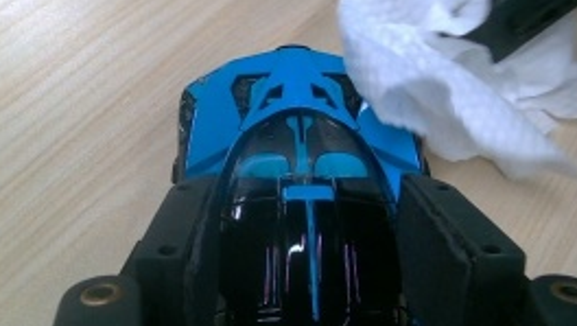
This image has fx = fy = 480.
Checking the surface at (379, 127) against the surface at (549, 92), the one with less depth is the surface at (379, 127).
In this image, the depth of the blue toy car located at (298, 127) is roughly 12.1cm.
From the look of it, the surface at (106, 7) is 18.0cm from the camera.
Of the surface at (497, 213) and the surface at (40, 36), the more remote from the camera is the surface at (40, 36).
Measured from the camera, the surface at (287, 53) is 15.0cm away.
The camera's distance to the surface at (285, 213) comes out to 9.6cm.
